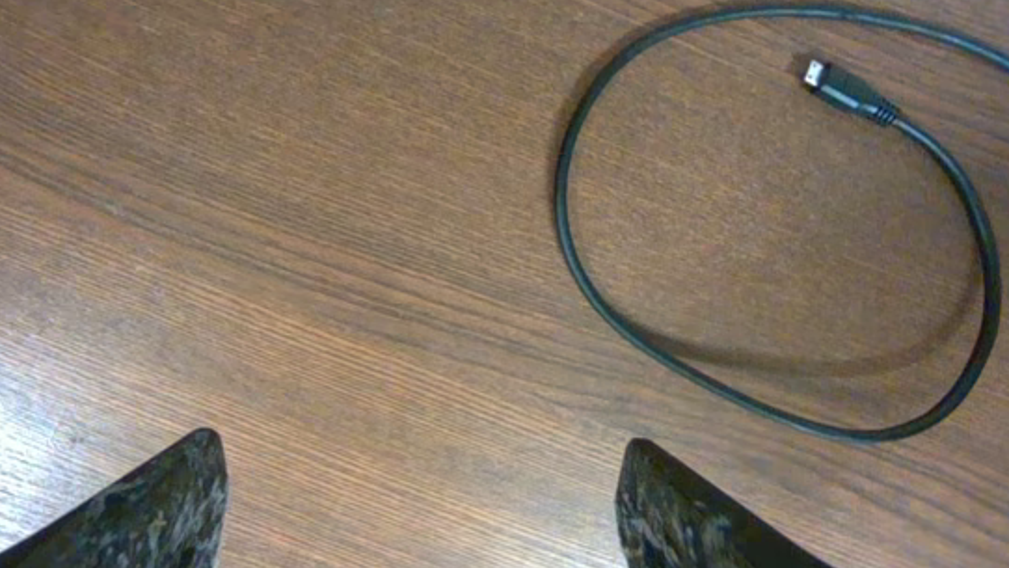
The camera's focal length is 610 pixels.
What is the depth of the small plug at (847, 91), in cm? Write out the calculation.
Physical size: about 4.6 cm
Opposite edges: (806, 71), (895, 116)
Apparent size = sqrt((895 - 806)^2 + (116 - 71)^2) = 100 px
Distance from the camera = focal length * physical size / apparent size = 610 * 4.6 / 100 = 28.1 cm
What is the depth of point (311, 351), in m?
0.267
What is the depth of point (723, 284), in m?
0.272
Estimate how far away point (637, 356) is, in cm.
27.1
